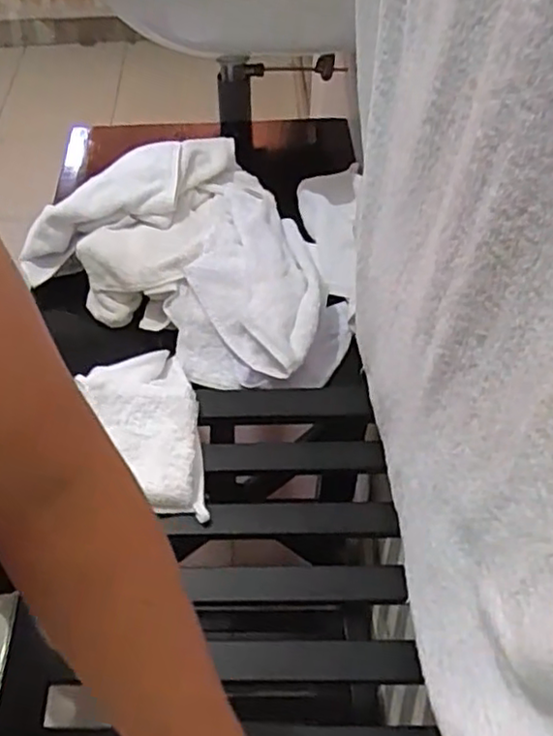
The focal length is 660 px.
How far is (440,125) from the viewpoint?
43.5 centimetres

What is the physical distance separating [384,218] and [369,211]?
3.7 cm

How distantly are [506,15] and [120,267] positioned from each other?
0.603 m

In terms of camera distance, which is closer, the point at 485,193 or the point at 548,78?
the point at 548,78

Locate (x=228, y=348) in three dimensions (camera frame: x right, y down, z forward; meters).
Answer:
(-0.060, -0.025, 0.793)

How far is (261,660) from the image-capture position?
57.5 cm

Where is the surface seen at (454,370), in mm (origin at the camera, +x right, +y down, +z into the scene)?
(116, 0, 443)

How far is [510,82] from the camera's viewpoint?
12.03 inches

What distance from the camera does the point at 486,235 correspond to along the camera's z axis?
356mm

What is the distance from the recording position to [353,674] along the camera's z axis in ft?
1.879

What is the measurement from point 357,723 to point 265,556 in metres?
0.152

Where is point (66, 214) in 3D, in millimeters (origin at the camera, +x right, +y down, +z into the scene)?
(-282, -207, 852)

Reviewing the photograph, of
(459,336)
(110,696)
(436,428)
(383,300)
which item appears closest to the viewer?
(110,696)

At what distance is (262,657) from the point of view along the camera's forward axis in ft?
1.891

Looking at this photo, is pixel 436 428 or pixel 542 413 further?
pixel 436 428

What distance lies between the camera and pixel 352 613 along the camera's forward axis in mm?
606

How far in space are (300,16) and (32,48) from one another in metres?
2.064

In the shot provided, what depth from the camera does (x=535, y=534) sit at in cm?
35.8

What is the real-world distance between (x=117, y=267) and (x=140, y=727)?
0.570 m

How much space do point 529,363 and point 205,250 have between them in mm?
532

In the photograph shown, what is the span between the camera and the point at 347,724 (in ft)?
1.812

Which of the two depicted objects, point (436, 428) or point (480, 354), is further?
point (436, 428)

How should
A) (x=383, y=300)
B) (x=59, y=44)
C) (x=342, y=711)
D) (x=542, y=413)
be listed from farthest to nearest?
(x=59, y=44)
(x=383, y=300)
(x=342, y=711)
(x=542, y=413)
